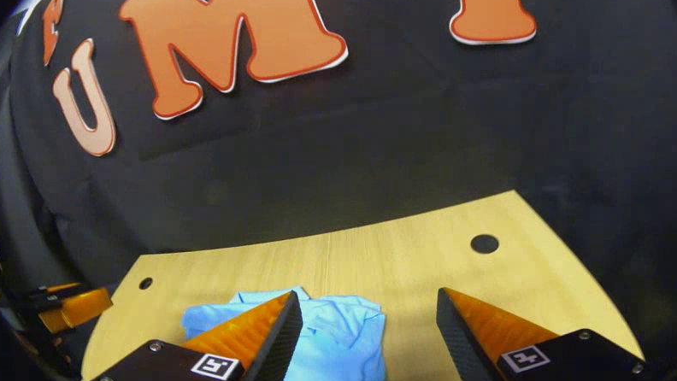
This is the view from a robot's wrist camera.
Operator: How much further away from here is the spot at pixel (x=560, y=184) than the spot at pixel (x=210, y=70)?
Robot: around 15.1 centimeters
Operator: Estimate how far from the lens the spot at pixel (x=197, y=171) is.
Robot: around 48.5 centimeters
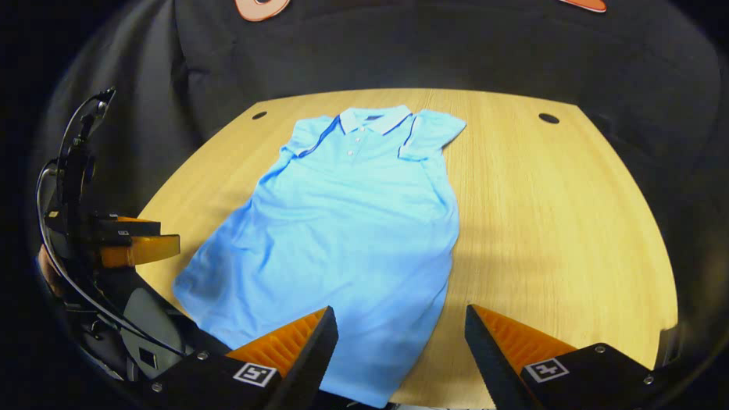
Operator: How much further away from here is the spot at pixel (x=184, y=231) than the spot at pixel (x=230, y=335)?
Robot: around 16.2 centimeters
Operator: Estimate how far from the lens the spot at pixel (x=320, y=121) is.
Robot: around 54.3 centimeters
